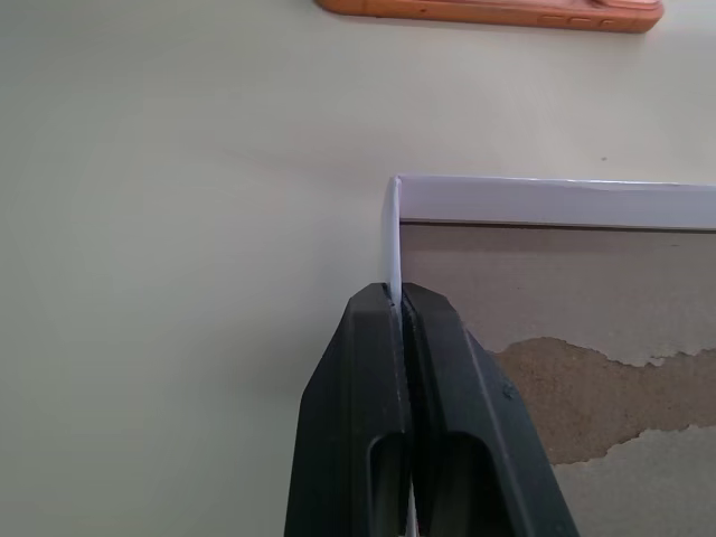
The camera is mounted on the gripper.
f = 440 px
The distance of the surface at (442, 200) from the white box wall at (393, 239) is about 2.1 centimetres.
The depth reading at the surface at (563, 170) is 13.0 centimetres.
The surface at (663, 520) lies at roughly 9.5 centimetres from the camera.
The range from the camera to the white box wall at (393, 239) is 10.3 centimetres.
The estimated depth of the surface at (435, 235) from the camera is 11.8 centimetres.
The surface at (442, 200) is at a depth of 11.5 centimetres.
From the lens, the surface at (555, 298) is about 11.3 centimetres away.
